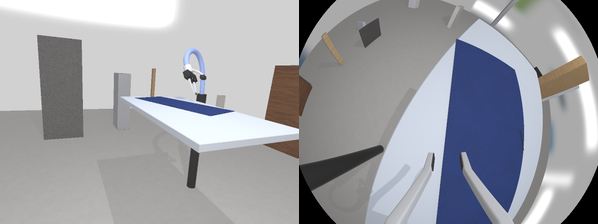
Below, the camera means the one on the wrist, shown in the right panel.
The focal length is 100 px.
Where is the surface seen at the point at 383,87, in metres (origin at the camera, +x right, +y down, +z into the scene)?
(-0.790, -0.307, 1.003)

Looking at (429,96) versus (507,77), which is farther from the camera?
(507,77)

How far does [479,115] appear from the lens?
0.20 meters

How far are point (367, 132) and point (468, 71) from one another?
1.19 meters

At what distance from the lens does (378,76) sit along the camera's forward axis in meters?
1.00

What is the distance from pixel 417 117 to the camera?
6.34 inches

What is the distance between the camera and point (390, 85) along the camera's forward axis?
1035mm

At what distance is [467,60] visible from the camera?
0.743 feet

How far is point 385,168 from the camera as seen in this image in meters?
0.12

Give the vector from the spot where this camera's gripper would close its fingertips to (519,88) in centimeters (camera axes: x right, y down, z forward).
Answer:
(26.1, -13.5, 18.7)

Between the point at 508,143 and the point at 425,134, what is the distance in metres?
0.21

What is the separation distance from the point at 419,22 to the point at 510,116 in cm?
243.0

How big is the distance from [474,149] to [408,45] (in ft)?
5.52

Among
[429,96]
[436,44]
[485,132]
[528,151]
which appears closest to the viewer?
[429,96]

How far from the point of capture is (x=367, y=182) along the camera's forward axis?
0.67 m

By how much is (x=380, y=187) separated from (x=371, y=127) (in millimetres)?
1063

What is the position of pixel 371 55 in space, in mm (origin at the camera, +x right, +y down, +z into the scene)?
(-1165, -851, 997)

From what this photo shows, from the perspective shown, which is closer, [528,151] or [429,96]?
[429,96]

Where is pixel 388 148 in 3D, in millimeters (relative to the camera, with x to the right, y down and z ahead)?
(-98, 59, 133)

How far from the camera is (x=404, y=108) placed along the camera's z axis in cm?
104.2

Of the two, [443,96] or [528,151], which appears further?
[528,151]

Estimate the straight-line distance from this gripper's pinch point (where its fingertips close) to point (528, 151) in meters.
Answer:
0.33

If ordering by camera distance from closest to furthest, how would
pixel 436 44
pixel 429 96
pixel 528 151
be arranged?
pixel 429 96, pixel 528 151, pixel 436 44

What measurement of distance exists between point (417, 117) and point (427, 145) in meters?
0.05

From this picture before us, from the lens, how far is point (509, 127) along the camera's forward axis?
0.23m

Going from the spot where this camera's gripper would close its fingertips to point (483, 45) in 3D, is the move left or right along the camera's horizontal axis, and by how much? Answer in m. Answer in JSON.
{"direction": "right", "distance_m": 0.124}

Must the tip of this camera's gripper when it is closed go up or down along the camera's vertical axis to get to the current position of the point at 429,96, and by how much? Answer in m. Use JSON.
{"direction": "up", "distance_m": 0.077}
